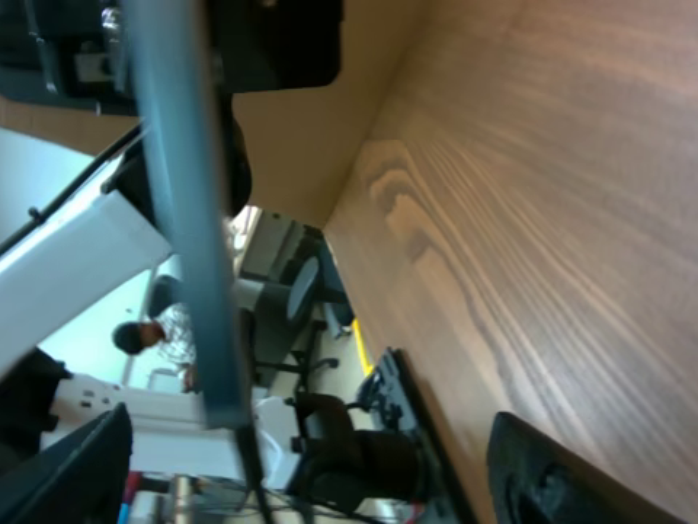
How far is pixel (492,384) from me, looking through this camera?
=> 44.7 cm
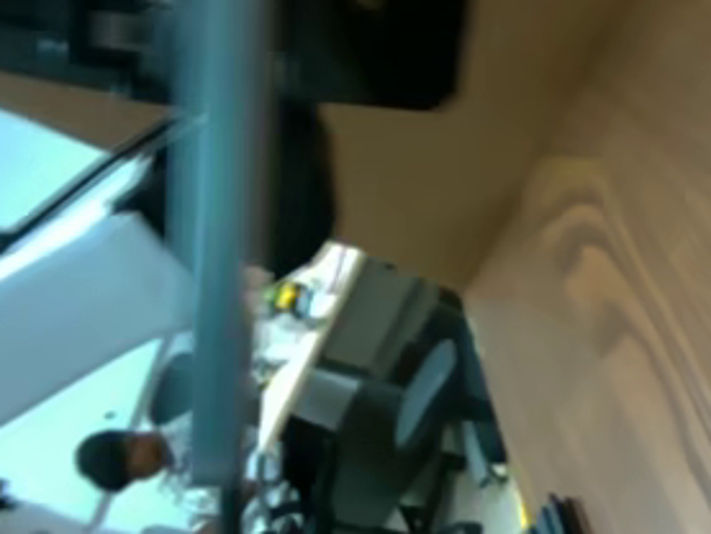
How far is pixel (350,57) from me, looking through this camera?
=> 18.7 cm
